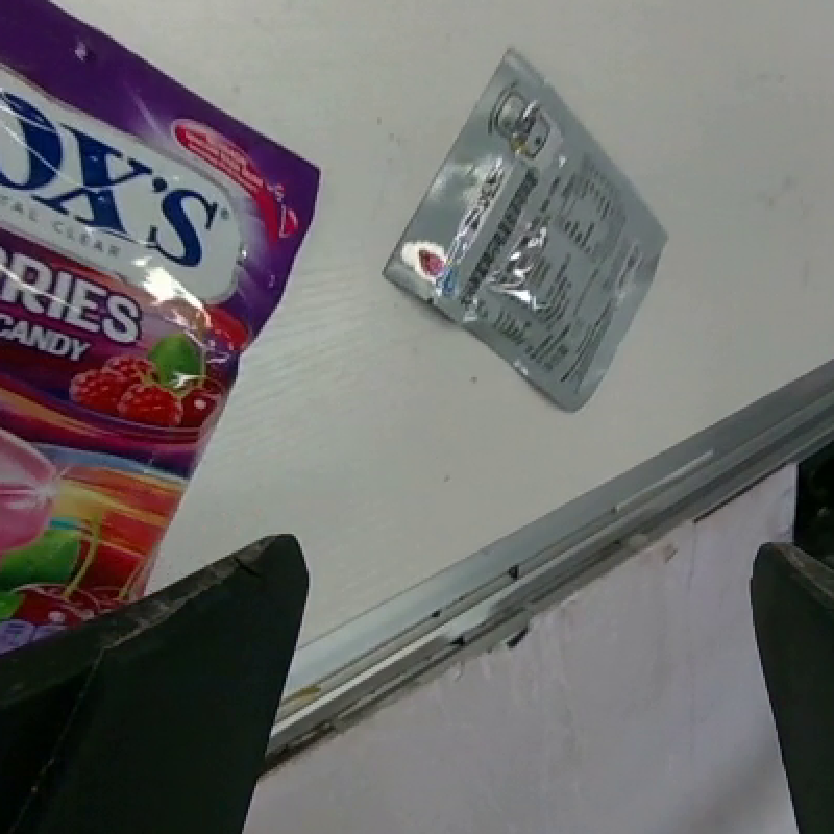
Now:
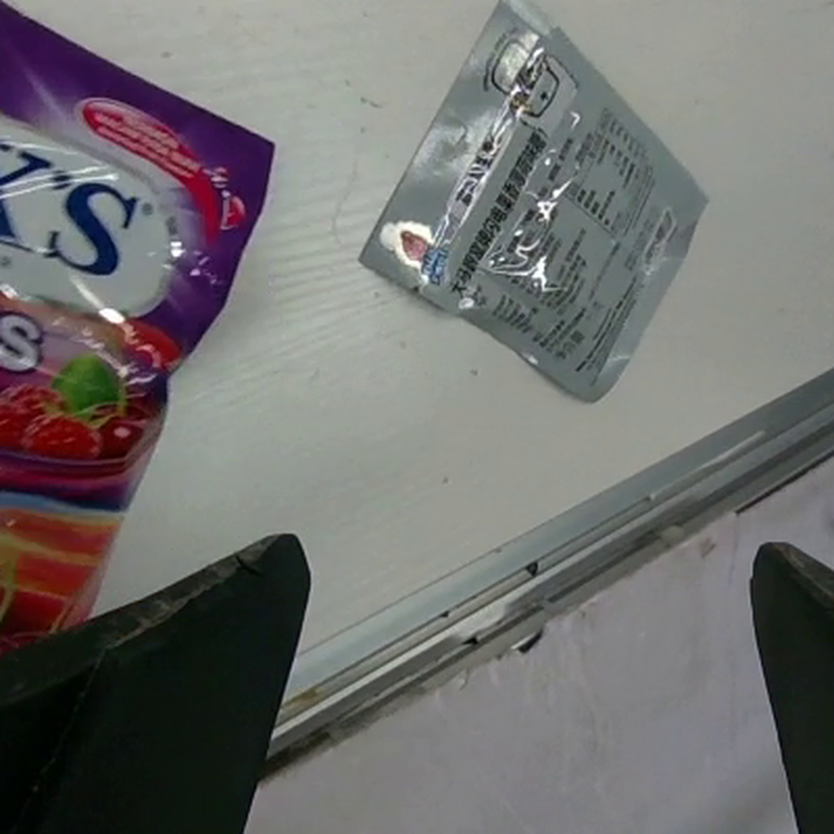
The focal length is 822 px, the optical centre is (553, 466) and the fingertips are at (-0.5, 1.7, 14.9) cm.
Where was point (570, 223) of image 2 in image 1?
[557, 249]
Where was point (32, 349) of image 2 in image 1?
[133, 325]
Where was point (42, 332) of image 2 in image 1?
[141, 311]
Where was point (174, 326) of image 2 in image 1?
[243, 315]
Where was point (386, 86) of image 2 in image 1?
[410, 126]
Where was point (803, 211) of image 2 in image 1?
[746, 250]
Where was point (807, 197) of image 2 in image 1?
[749, 238]
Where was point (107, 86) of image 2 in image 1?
[193, 111]
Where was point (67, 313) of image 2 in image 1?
[161, 297]
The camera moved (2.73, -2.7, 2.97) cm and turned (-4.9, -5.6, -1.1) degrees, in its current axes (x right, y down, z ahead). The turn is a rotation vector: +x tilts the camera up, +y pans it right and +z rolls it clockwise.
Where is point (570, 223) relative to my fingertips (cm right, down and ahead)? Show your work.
Same point in image 1: (557, 249)
Lens distortion: small
With the camera's turn undone = (557, 249) rotated by (4.9, 5.6, 1.1) degrees = (644, 171)
Shift in x = 644 - 570 = 74 px
Pixels from centre = 644 - 553 = 91 px
Depth = (focal length × move right - pixels from centre × move ahead) / shift = (822 × 2.73 - 91 × 2.97) / 74 = (2244.06 - 270.27) / 74 = 1973.79 / 74 = 26.7 cm
Right of the camera = (x - centre x) × depth / focal length = (570 - 553) × 26.7 / 822 = 0.6 cm
Down from the camera = (y - centre y) × depth / focal length = (223 - 466) × 26.7 / 822 = -7.9 cm
From the fingertips = (right, down, depth) - fingertips = (0.6, -7.9, 26.7) - (-0.5, 1.7, 14.9) = (1.1, -9.6, 11.8) cm
Is that point where the fingertips would close? no
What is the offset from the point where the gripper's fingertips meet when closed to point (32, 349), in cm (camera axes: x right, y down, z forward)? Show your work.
Same point in image 1: (133, 325)
Lens distortion: small
With the camera's turn undone = (133, 325) rotated by (4.9, 5.6, 1.1) degrees = (227, 252)
Shift in x = 227 - 32 = 195 px
Pixels from centre = 227 - 553 = -326 px
Depth = (focal length × move right - pixels from centre × move ahead) / shift = (822 × 2.73 - (-326) × 2.97) / 195 = (2244.06 - (-968.22)) / 195 = 3212.28 / 195 = 16.5 cm
Right of the camera ≈ -10.6 cm
Down from the camera ≈ -2.4 cm
From the fingertips = (right, down, depth) - fingertips = (-10.6, -2.4, 16.5) - (-0.5, 1.7, 14.9) = (-10.1, -4.1, 1.6) cm
Is that point where the fingertips would close? no
